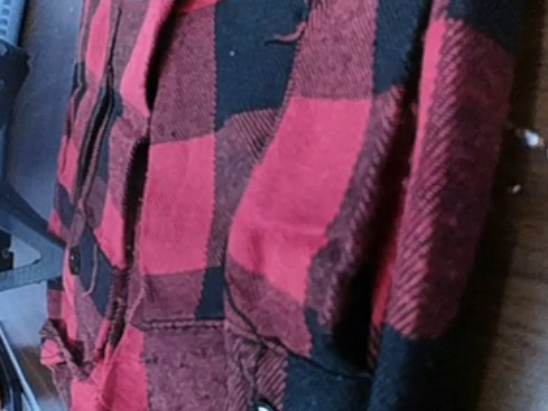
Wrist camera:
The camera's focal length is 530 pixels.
**Question:** Can you tell how far the flannel located at (273, 168) is from the camera? Answer in m.
**Answer:** 0.098 meters

**Question:** depth of the surface at (151, 249)
Answer in m.
**Answer:** 0.138 meters

**Question:** Would you say the surface at (265, 120) or the surface at (530, 238) is farther from the camera?
**Answer:** The surface at (265, 120)

**Question:** How far does the camera sit from the surface at (520, 209)? Answer in m.
**Answer:** 0.077 meters

**Question:** is the surface at (123, 382) closer than 0.3 meters to the camera
**Answer:** Yes

**Question:** How far is the surface at (516, 123) from the flannel located at (273, 168)? Answer in m.
**Answer:** 0.044 meters

**Question:** What is the distance between the camera and the surface at (516, 123)? Answer in m.
**Answer:** 0.078 meters

**Question:** How far away from the viewer does the surface at (13, 59) sit? Answer in m.
**Answer:** 0.259 meters

